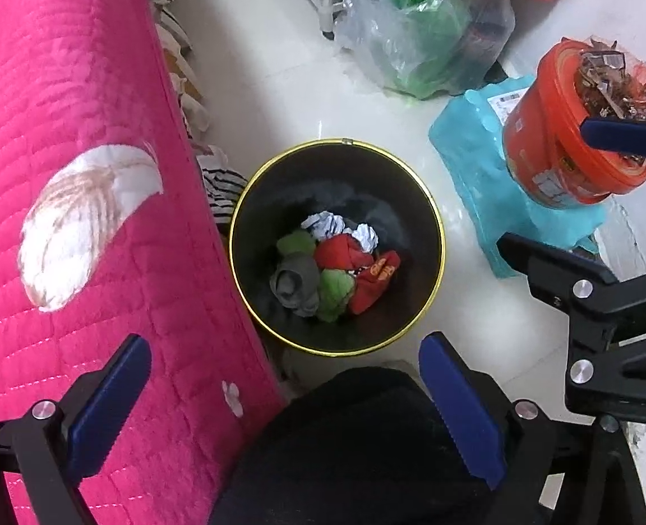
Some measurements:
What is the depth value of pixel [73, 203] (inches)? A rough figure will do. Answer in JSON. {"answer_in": 6}
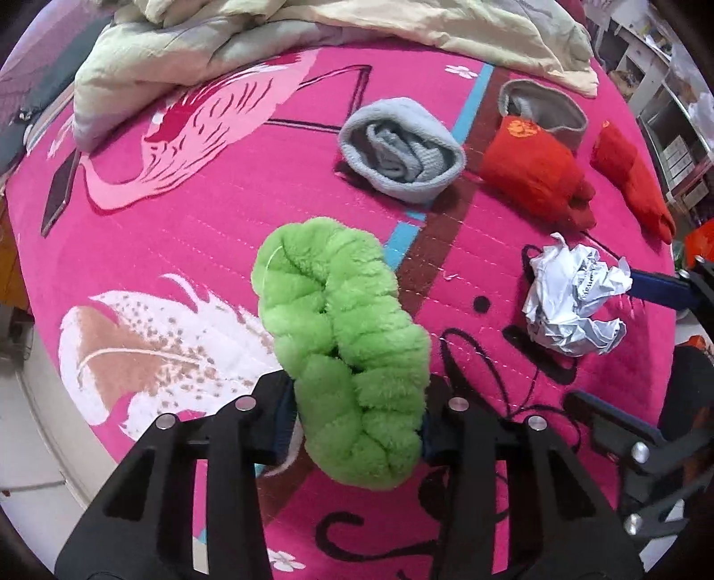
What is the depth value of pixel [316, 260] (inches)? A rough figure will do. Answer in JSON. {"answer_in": 4}
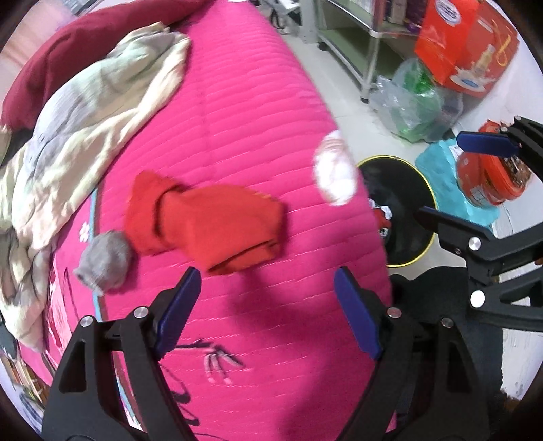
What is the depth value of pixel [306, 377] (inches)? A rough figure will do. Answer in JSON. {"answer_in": 5}
